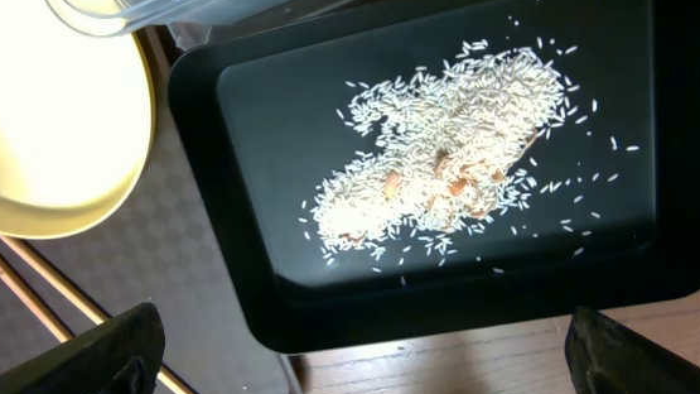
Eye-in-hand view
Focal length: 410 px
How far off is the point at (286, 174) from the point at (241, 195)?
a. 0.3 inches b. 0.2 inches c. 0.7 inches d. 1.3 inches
d. 1.3 inches
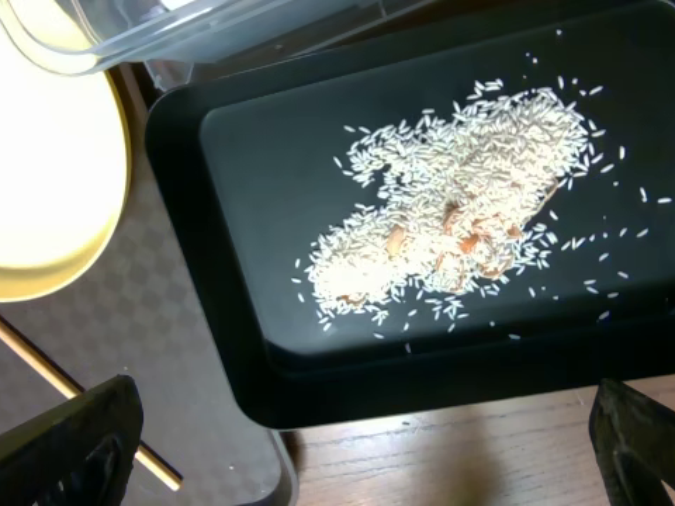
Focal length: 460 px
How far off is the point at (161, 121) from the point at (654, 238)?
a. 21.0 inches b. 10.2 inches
b. 10.2 inches
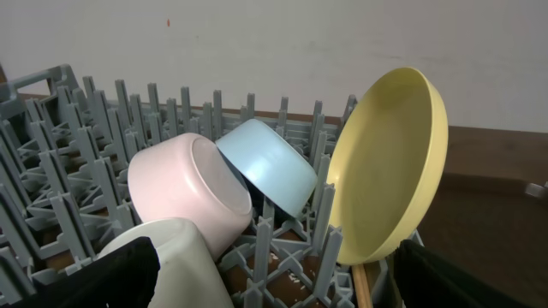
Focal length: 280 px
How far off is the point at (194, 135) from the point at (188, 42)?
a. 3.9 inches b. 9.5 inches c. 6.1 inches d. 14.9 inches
d. 14.9 inches
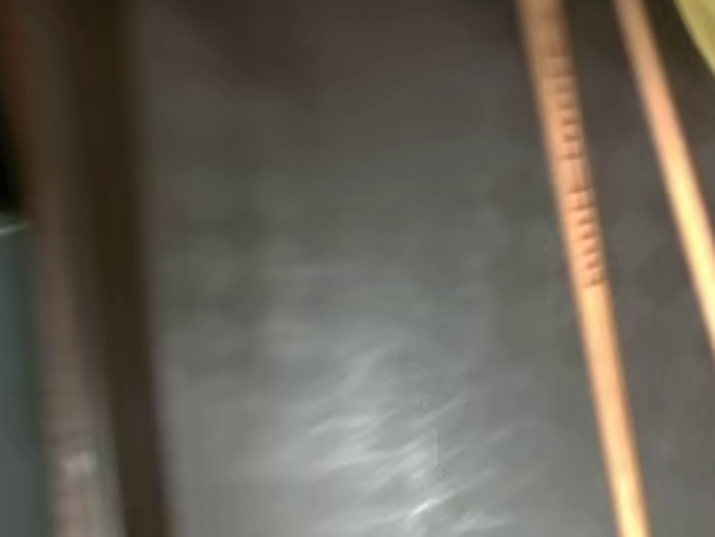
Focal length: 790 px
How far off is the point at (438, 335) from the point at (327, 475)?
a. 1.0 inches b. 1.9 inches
b. 1.9 inches
